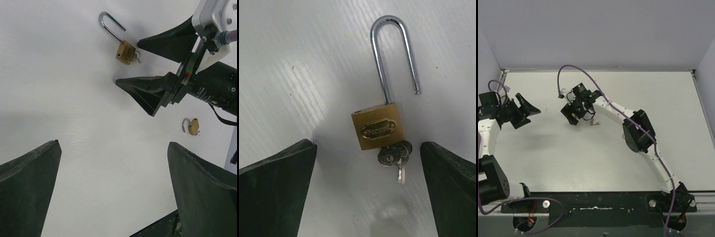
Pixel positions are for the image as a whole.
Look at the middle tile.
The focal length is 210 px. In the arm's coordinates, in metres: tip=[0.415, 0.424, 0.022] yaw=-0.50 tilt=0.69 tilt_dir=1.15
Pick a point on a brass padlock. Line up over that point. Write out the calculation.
Brass padlock: pixel (377, 129)
Going straight down, the gripper lands at: (367, 143)
Gap right in the picture ≈ 0.007 m
Gap up in the picture ≈ 0.013 m
Picture right, in the arm's axes = (cos(yaw), sin(yaw)) = (cos(-0.50), sin(-0.50)) = (0.878, -0.479)
Picture up, in the arm's axes = (-sin(yaw), cos(yaw)) = (0.479, 0.878)
Move = gap right × picture right + gap up × picture up = 0.007 × (0.878, -0.479) + 0.013 × (0.479, 0.878) = (0.012, 0.008) m
Target = tip + move = (0.415, 0.424) + (0.012, 0.008) = (0.427, 0.432) m
Distance to move = √(0.012² + 0.008²) = 0.014 m
Lined up already (within 0.02 m)? 0.014 < 0.02, so yes
